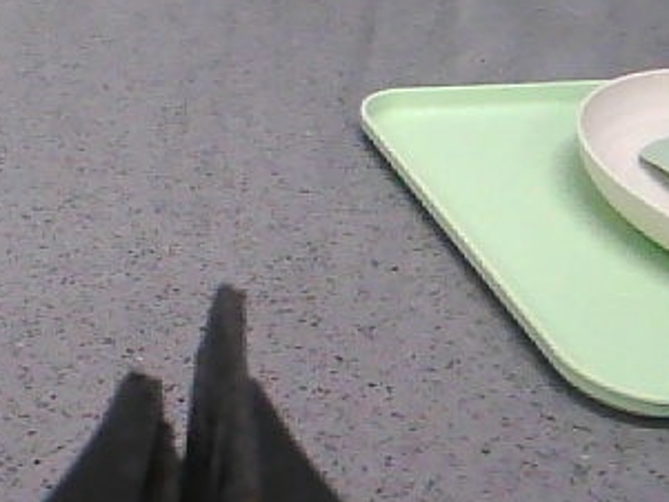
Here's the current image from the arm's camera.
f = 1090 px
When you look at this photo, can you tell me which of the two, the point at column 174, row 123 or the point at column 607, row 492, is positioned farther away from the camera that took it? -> the point at column 174, row 123
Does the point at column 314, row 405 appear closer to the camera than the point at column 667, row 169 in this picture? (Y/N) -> Y
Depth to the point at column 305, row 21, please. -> about 73.1 cm
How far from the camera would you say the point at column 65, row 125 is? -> about 55.2 cm
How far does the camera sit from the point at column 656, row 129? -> about 59.7 cm
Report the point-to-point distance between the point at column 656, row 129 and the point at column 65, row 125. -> about 31.0 cm
